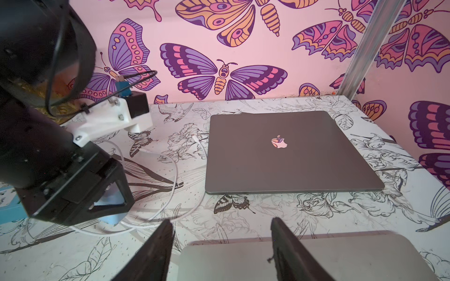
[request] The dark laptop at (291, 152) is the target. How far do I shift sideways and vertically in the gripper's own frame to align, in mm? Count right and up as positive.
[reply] 142, -81
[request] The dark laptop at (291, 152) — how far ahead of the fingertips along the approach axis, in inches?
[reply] 8.5
